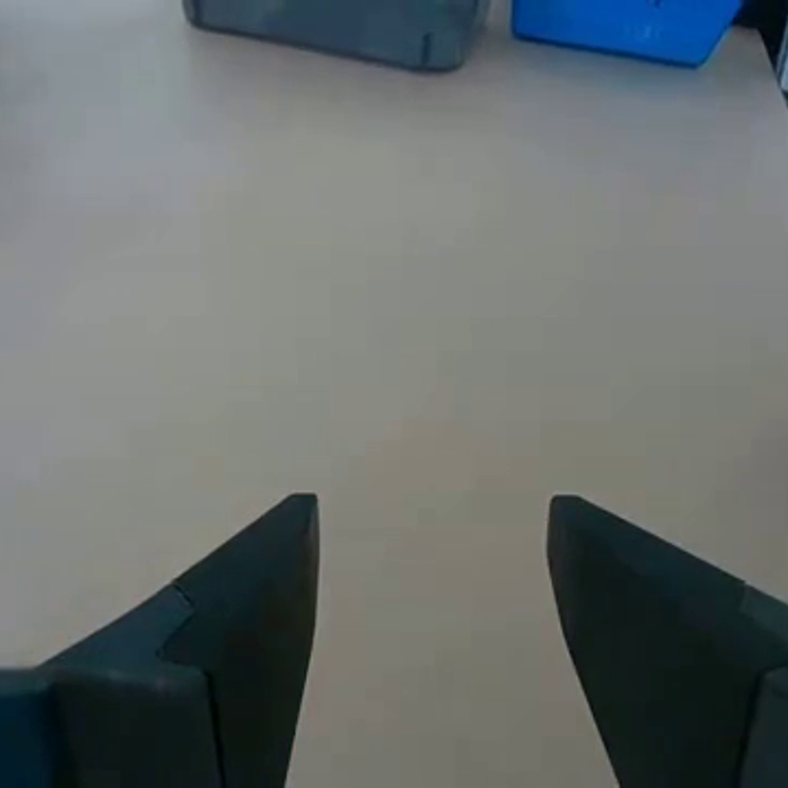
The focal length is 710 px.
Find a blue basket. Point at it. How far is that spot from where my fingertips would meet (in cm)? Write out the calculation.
Where the fingertips would meet: at (437, 525), depth ≈ 11.0 cm
Blue basket: at (668, 31), depth ≈ 49.4 cm
Ahead = object depth - fingertip depth = 49.4 - 11.0 = 38.4 cm
Right of the fingertips ≈ 19.9 cm
Down from the fingertips ≈ -27.9 cm
Straight-line distance = sqrt(ahead^2 + right^2 + down^2) = sqrt(38.4^2 + 19.9^2 + (-27.9)^2) = 51.5 cm
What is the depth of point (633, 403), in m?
0.28
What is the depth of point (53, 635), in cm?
18.3
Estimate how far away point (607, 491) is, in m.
0.24
